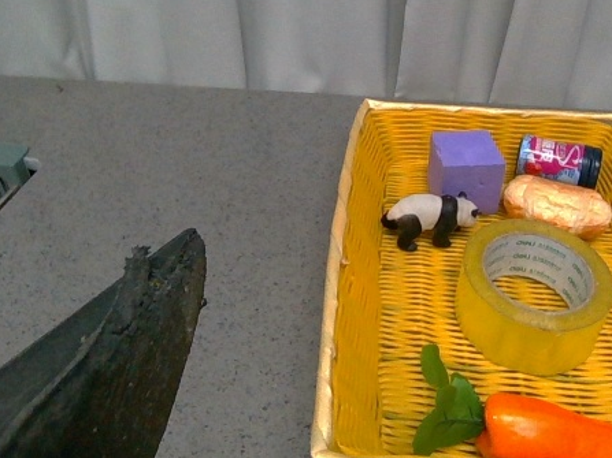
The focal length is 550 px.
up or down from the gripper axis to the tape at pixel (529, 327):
down
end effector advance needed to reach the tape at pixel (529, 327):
17.5 centimeters
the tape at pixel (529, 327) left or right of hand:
right
